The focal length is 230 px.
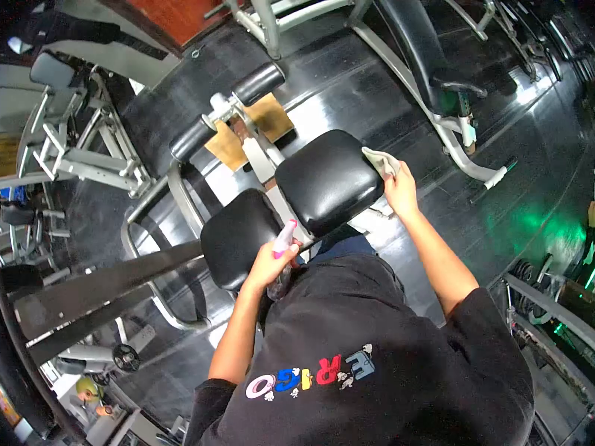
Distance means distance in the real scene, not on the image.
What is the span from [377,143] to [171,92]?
59.03 inches

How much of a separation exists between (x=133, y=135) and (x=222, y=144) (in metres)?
0.938

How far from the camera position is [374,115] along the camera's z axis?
1210 mm

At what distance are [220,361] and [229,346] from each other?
0.122 feet

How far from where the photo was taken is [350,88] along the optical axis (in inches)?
46.94

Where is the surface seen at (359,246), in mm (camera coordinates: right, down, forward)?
(169, 64, 604)

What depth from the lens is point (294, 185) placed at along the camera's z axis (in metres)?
0.573

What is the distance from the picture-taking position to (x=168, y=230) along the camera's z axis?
1.386m

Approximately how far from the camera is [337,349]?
22.4 centimetres

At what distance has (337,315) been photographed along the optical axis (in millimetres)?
293

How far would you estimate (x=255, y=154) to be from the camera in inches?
30.44

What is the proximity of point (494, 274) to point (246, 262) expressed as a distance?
1.715 metres

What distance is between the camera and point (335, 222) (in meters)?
0.527

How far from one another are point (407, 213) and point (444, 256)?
123 millimetres

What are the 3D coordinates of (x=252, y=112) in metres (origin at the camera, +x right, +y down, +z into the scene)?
(-0.214, -0.531, 0.990)

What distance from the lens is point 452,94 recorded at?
2.705 feet

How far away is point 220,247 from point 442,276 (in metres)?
0.551

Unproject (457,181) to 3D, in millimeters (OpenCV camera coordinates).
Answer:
(985, -268, 1148)
